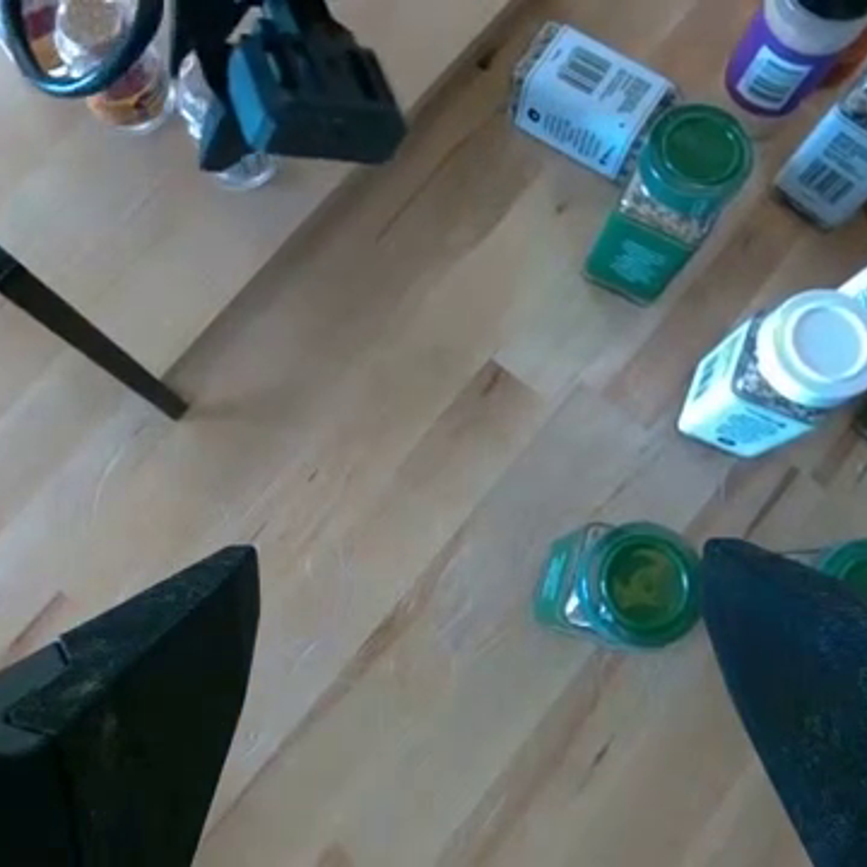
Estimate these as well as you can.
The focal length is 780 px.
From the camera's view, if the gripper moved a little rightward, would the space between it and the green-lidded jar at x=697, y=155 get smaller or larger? smaller
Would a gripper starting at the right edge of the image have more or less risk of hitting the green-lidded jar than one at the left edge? more
